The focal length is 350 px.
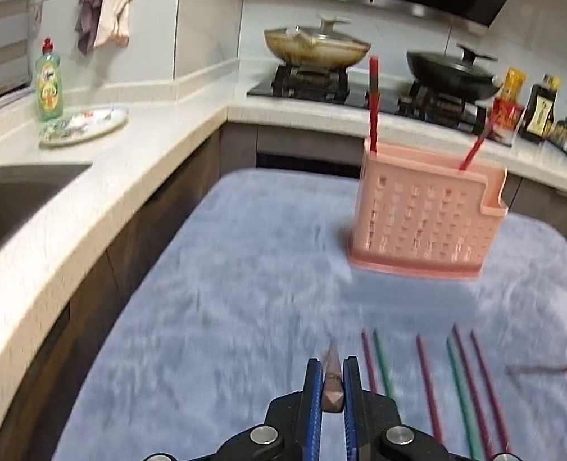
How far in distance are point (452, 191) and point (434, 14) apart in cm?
105.6

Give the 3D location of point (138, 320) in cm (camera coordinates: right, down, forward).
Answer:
(-15.5, 8.9, 33.2)

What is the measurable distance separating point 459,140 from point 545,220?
1.300ft

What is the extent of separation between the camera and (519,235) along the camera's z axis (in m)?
0.520

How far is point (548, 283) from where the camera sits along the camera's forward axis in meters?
0.408

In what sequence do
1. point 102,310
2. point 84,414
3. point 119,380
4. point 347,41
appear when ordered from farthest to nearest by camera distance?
point 347,41 > point 102,310 > point 119,380 > point 84,414

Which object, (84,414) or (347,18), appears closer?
(84,414)

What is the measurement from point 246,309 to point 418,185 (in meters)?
0.226

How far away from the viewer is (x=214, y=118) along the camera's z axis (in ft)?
2.357

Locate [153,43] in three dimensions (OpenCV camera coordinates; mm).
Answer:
(-332, -469, 726)

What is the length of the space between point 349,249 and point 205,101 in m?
0.587

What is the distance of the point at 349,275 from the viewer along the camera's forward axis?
406mm

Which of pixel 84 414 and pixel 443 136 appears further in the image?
pixel 443 136

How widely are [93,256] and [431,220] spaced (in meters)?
0.389

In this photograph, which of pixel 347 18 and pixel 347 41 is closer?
pixel 347 41

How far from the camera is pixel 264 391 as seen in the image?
0.275 meters

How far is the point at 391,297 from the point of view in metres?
0.376

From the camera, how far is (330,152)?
83.8 centimetres

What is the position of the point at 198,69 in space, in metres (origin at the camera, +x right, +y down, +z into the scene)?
(-0.257, -0.471, 0.915)

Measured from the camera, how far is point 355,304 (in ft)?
1.198

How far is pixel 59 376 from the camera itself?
30.0 cm

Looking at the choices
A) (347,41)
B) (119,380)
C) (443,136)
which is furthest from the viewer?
(347,41)

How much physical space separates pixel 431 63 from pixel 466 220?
0.719 metres
